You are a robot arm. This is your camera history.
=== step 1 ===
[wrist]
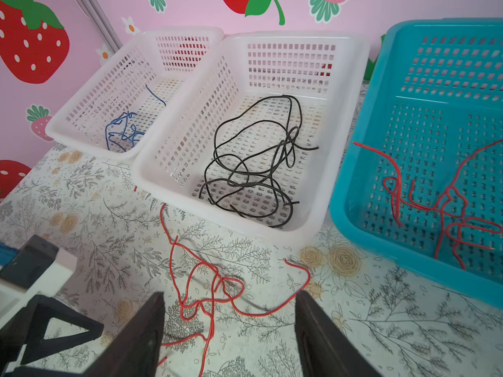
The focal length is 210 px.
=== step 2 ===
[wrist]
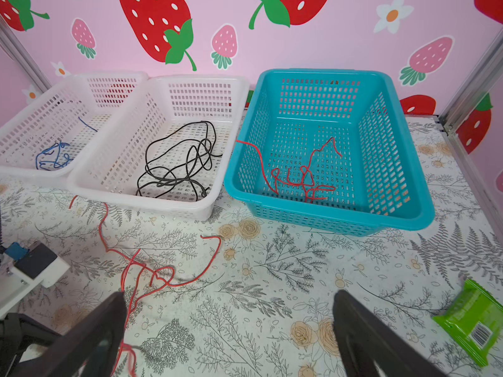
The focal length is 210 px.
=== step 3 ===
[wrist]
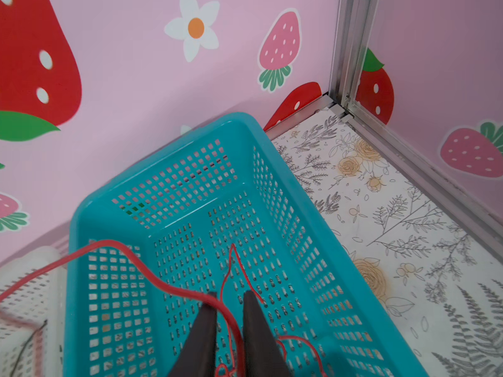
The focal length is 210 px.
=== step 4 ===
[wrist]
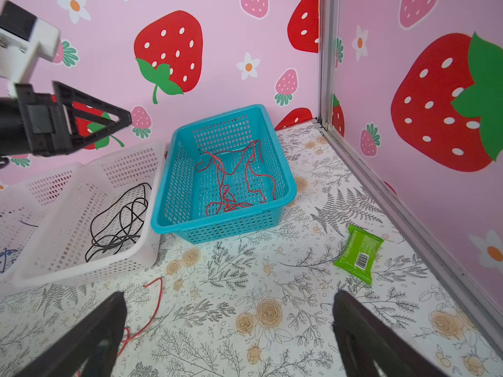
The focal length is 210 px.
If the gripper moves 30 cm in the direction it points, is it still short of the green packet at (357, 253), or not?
No
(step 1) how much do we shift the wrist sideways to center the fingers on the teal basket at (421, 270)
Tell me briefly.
15.3 cm right.
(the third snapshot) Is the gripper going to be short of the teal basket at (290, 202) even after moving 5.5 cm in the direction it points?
Yes
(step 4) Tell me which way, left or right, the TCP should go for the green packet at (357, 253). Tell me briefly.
Right.
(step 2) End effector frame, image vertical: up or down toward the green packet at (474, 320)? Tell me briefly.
Down in the wrist-cam view.
